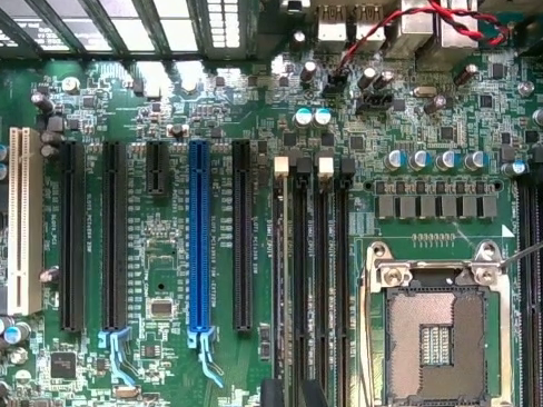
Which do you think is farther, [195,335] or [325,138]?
[325,138]

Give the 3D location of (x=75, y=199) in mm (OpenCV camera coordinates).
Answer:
(-95, -2, 208)

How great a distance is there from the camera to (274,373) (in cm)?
21.0

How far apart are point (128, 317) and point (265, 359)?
0.07 m

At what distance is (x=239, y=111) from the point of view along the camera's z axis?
22.1cm

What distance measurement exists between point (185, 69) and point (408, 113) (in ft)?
0.38

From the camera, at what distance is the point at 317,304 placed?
21.3 cm

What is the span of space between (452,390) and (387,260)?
72 mm

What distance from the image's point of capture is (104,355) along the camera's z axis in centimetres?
20.6

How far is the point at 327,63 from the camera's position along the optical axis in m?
0.23

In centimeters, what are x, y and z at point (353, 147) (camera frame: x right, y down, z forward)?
(4.1, -2.8, 22.3)

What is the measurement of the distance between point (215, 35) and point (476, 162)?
0.454 feet

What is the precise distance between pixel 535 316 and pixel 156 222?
0.20 m

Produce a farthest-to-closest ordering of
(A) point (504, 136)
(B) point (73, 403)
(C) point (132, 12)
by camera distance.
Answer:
(A) point (504, 136), (B) point (73, 403), (C) point (132, 12)

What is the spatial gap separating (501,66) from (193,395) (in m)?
0.23

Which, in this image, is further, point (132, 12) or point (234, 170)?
point (234, 170)

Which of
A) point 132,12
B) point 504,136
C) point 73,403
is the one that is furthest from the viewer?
point 504,136

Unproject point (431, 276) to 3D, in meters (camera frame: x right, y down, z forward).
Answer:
(0.079, 0.037, 0.219)

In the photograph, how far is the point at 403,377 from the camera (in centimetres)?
21.2

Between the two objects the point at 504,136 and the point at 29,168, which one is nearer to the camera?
the point at 29,168

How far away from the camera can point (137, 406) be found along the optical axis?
0.670 feet

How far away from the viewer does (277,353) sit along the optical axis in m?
0.21

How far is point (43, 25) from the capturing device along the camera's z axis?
0.19 m
